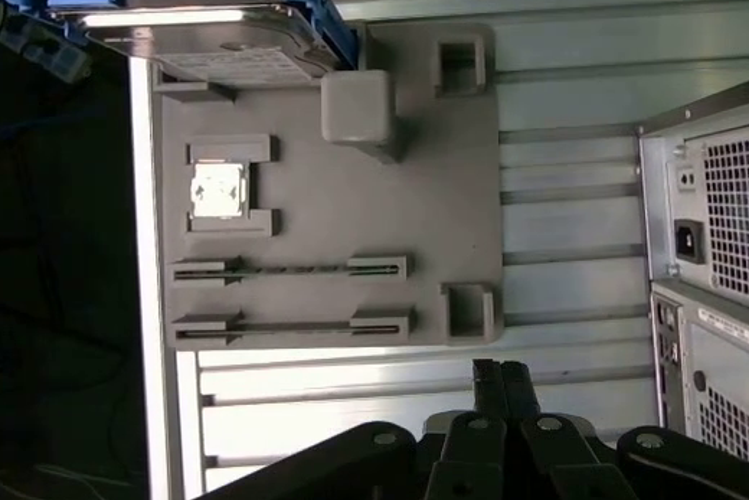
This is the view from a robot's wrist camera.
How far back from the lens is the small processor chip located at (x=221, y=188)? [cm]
35.5 centimeters
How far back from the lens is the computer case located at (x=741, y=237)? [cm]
27.5 centimeters
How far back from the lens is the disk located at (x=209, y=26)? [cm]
23.4 centimeters
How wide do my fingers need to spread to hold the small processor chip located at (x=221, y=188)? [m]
0.034 meters
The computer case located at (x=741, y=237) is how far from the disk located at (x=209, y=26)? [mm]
261 millimeters
